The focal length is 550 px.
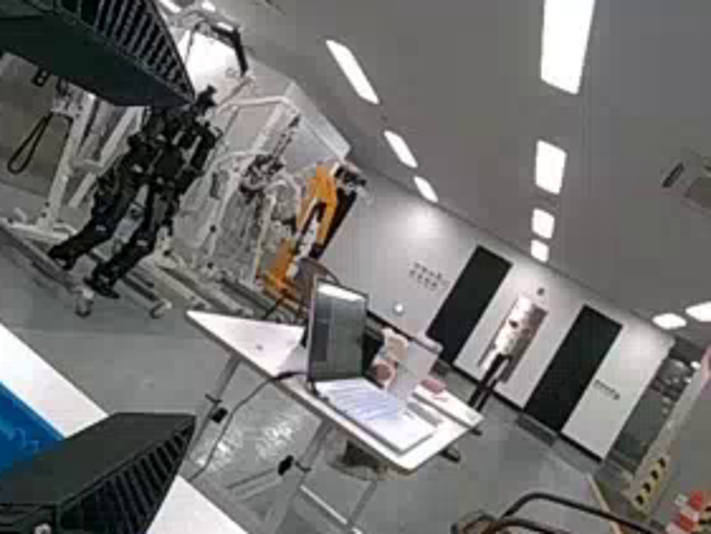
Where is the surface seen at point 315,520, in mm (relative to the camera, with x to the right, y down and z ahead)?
(-152, 981, 2159)

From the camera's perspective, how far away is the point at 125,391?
2.43 metres

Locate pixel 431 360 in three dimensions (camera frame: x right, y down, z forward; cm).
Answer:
(22.1, 26.9, 157.3)

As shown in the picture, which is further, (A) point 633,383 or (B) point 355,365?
(A) point 633,383

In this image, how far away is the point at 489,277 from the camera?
8.14 meters

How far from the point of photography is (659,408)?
784.0cm

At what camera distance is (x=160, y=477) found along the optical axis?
0.519 ft

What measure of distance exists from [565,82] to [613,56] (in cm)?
40.3

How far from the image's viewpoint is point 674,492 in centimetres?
672.4

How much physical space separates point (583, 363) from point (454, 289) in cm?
220.9

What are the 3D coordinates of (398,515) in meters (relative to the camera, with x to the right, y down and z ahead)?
(0.220, 1.241, 2.755)

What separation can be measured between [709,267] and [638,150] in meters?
2.07

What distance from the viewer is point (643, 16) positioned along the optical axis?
2.62 metres

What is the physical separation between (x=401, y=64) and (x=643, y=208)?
256.0cm

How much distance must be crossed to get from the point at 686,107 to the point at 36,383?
3584 millimetres

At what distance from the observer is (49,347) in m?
2.43

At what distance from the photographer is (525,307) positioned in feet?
26.39

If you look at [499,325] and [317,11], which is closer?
[317,11]

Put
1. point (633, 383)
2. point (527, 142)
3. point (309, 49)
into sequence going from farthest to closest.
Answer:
point (633, 383) → point (309, 49) → point (527, 142)

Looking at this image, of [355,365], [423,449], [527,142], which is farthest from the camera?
[527,142]

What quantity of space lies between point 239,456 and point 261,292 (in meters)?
3.80

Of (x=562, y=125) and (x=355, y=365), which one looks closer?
(x=355, y=365)

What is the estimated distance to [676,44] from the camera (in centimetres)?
265.0
